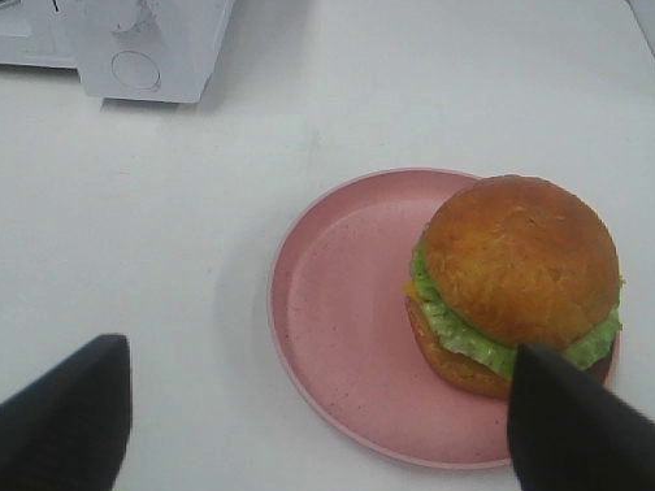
[request] Give the pixel coordinates of a pink plate. Not visible? Then just say 'not visible'.
[reply] [341, 304]
[request] Find the burger and give the pixel. Not visible? Then just say 'not visible'.
[reply] [516, 279]
[request] Estimate how far from the lens point [196, 330] is. Report lengths in cm.
[reply] 40.0 cm
[request] Depth estimate for point [70, 186], please. Report lengths in cm.
[reply] 47.2 cm
[request] Which is farther from the spot the photo was taken from, point [442, 355] or the tabletop near [173, 253]? Not visible? Then just say 'not visible'.
[reply] The tabletop near [173, 253]
